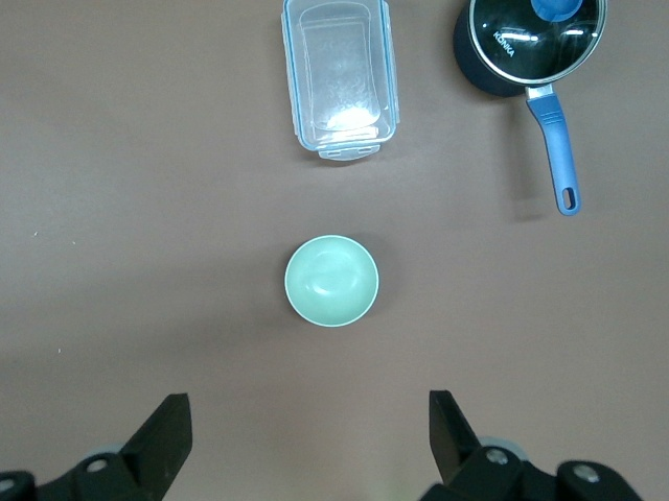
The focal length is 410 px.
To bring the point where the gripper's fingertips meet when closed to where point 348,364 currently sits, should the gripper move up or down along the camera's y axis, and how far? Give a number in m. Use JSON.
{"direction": "down", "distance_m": 0.120}

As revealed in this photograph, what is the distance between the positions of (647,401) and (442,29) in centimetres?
67.1

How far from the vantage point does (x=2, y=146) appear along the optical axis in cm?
59.6

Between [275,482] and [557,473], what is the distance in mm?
682

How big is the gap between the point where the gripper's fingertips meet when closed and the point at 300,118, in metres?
0.469

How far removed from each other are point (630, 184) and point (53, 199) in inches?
34.49

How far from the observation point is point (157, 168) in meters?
0.603

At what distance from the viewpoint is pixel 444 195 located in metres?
0.616

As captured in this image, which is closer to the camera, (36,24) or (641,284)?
(36,24)

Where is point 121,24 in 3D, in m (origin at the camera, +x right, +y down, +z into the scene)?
(-0.309, -0.328, 0.575)

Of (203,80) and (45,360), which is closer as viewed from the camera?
(203,80)

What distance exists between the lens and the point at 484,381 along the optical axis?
64.6 cm

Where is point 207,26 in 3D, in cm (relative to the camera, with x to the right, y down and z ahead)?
(-18.6, -32.5, 57.7)

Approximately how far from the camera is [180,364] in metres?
0.644

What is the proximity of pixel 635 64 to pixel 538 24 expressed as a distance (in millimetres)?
204

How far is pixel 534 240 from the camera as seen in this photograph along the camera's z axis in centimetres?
62.1

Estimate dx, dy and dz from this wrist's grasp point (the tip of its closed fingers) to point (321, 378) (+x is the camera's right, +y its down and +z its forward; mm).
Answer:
(-14, 143, 483)

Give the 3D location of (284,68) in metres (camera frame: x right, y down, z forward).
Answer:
(-0.076, -0.269, 0.588)

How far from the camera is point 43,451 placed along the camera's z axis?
664mm

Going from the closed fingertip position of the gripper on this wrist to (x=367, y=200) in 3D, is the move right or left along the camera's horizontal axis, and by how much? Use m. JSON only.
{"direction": "right", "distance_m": 0.057}

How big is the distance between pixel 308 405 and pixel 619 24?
2.414 ft

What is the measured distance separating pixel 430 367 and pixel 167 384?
16.60 inches

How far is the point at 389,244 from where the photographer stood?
625mm

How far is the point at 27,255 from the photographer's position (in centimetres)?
62.0
